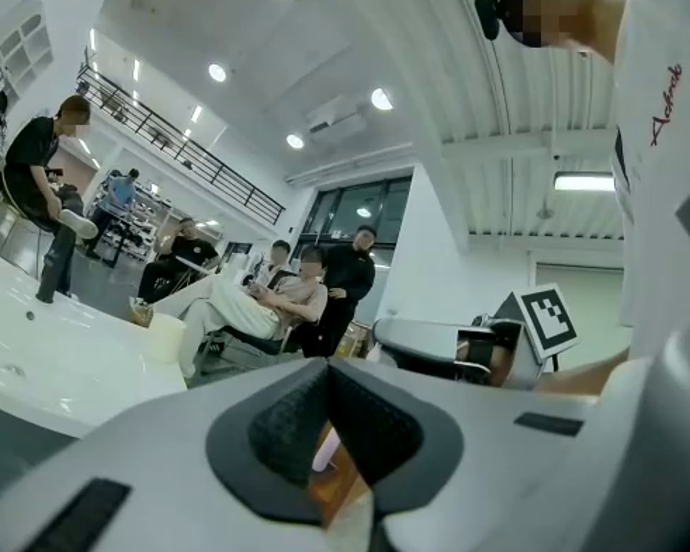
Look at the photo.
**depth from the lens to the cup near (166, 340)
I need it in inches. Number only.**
14.6

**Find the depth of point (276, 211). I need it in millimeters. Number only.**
6702

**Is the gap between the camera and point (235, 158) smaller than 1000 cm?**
Yes.

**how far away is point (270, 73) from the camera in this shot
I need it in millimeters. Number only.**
3723

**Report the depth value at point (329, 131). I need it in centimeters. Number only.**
465.4

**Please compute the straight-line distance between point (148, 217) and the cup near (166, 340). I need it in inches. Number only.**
234.9

